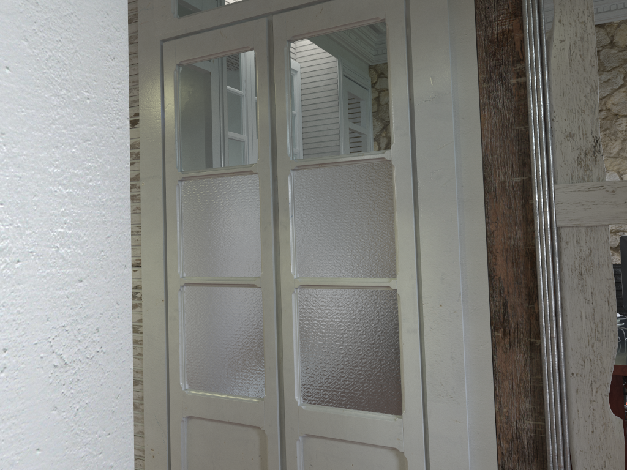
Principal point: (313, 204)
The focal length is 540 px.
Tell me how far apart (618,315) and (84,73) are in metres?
3.49

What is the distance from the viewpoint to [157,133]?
2.19 metres

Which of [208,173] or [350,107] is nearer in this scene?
[350,107]

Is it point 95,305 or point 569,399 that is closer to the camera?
point 95,305

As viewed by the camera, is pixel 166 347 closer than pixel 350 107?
No

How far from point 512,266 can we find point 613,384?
1781 mm

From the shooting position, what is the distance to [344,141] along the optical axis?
1.82 meters

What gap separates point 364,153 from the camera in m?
1.79

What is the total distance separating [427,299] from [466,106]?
1.97 feet

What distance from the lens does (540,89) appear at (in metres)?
1.53

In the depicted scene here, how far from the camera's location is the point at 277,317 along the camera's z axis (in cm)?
193

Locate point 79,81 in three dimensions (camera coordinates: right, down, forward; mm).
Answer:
(-146, -77, 338)

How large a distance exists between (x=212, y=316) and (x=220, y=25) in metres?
1.10

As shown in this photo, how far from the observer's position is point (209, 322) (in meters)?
2.05

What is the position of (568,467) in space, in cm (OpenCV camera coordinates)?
(70, 72, 148)

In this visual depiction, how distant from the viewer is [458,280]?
162 cm

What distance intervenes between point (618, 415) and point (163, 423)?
2292 millimetres

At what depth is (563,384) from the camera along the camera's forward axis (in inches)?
58.8

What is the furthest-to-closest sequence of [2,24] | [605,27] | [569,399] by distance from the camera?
[605,27] > [569,399] > [2,24]

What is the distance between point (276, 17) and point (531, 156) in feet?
3.31

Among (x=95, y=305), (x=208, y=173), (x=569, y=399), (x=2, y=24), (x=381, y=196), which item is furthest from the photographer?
(x=208, y=173)

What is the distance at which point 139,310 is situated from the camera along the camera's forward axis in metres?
2.20

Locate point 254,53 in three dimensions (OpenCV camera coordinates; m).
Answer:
(-0.22, -0.56, 2.00)
